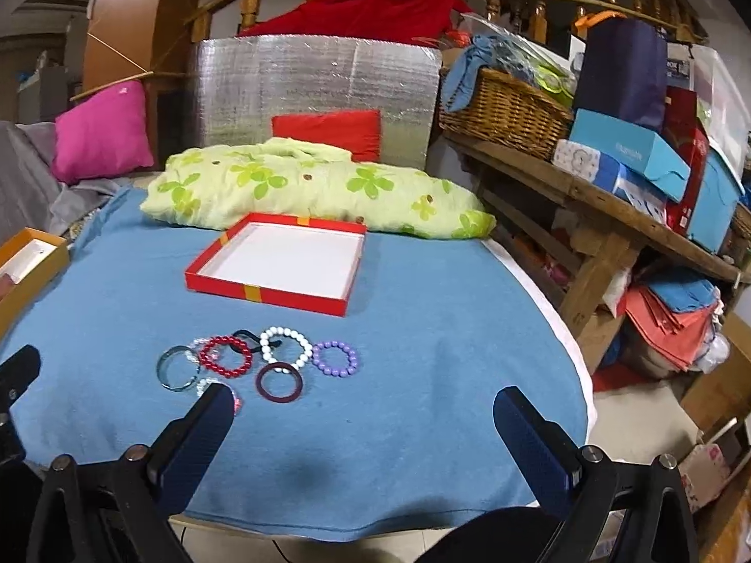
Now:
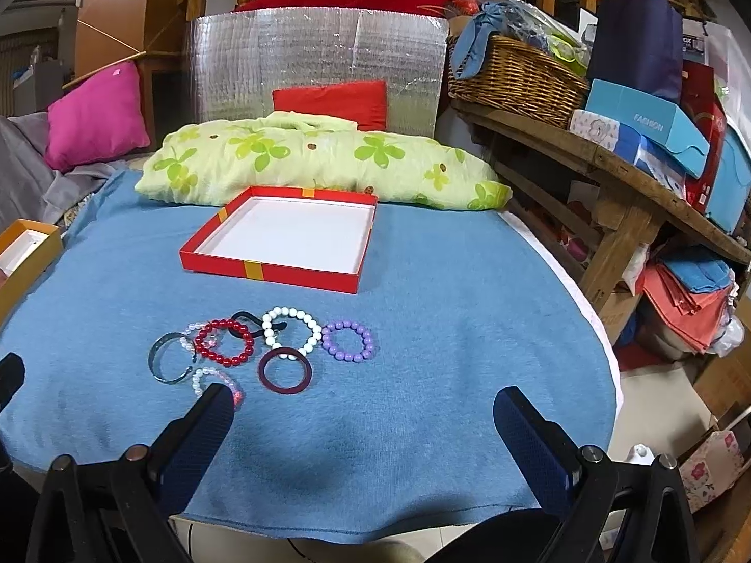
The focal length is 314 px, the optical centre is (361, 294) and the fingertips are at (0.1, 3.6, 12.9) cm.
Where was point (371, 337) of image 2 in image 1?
[355, 355]
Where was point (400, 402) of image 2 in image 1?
[380, 413]
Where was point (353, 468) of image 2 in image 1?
[339, 471]
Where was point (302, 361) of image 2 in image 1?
[294, 374]
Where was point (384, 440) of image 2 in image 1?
[366, 447]
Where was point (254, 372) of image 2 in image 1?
[252, 383]
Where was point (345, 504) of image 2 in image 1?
[331, 503]
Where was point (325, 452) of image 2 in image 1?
[313, 455]
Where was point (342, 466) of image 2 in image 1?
[329, 469]
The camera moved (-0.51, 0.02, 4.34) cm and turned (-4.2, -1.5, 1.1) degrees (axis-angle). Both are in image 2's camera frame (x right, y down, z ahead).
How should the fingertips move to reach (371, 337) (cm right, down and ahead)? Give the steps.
Same point in image 1: (355, 355)
Lens distortion: small
With the camera's turn undone = (355, 355) rotated by (4.2, 1.5, -1.1) degrees = (364, 331)
Disparity in x = 364 - 371 = -7 px, too small to triangulate
Depth by eye ≈ 34.0 cm
Right of the camera = (x - centre x) · depth / focal length = (371 - 361) · 34.0 / 314 = 1.1 cm
Down from the camera = (y - centre y) · depth / focal length = (337 - 294) · 34.0 / 314 = 4.7 cm
Offset = (right, down, depth) - fingertips = (1.1, 4.7, 34.0) - (0.1, 3.6, 12.9) = (1.0, 1.1, 21.1) cm
Between the fingers? no
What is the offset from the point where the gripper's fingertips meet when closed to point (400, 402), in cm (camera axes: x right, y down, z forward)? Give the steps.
Same point in image 1: (380, 413)
Lens distortion: too large to triangulate
Depth by eye ≈ 29.0 cm
Right of the camera ≈ 3.8 cm
Down from the camera ≈ 10.4 cm
Offset = (right, down, depth) - fingertips = (3.8, 10.4, 29.0) - (0.1, 3.6, 12.9) = (3.7, 6.8, 16.1) cm
Between the fingers? no
